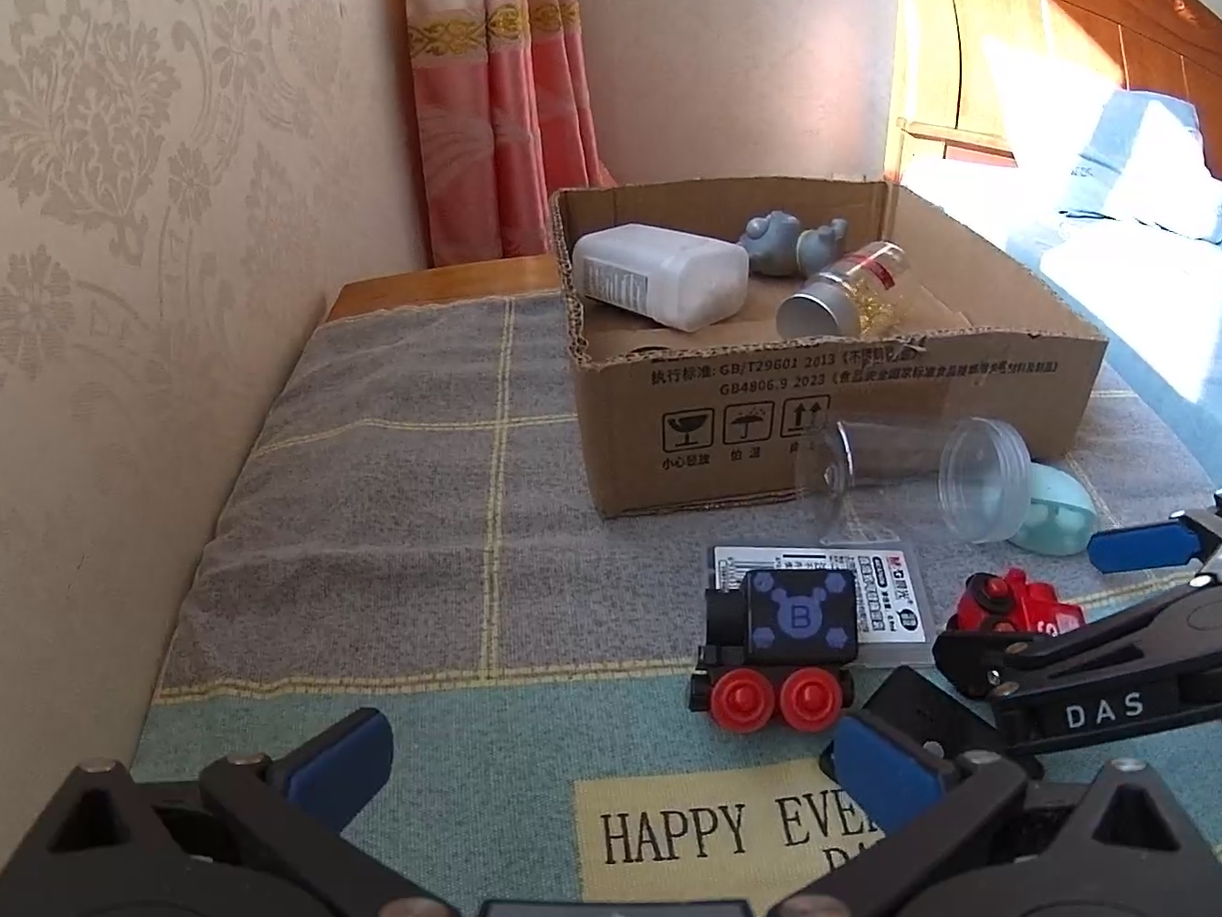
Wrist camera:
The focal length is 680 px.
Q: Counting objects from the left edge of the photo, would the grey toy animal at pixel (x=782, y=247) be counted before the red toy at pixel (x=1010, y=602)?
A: yes
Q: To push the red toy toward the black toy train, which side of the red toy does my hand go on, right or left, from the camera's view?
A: right
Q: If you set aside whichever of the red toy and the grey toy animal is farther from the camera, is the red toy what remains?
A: yes
